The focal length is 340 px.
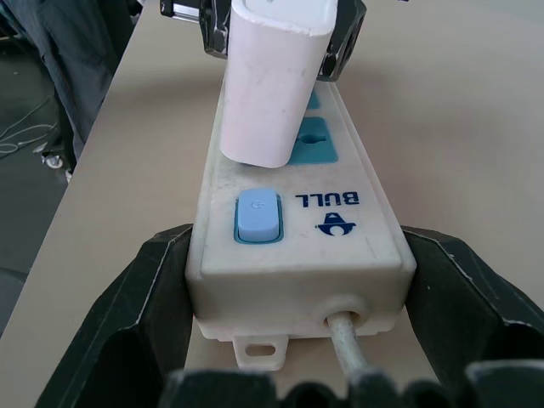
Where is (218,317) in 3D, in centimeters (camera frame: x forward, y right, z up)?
(8.8, -1.3, -3.0)

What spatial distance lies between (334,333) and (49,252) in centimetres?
13.4

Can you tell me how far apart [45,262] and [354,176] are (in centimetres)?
13.6

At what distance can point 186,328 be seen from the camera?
0.081m

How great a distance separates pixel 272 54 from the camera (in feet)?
0.269

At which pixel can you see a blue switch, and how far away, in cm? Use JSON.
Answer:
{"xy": [257, 215], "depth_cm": 8.8}

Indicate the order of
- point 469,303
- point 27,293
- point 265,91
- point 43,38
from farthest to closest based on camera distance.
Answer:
point 43,38, point 27,293, point 265,91, point 469,303

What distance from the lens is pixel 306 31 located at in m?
0.079

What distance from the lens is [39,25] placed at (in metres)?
0.729

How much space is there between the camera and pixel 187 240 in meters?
0.088

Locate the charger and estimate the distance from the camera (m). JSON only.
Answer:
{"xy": [272, 85], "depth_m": 0.087}

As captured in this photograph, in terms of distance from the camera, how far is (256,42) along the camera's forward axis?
0.264 feet

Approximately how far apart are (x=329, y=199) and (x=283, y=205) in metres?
0.013

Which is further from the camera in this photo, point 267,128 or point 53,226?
point 53,226

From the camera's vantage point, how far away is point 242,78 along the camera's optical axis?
0.087 meters

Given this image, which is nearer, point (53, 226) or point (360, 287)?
point (360, 287)

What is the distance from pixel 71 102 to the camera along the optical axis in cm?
83.9

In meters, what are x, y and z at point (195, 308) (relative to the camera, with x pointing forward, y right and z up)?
(0.086, -0.018, -0.027)
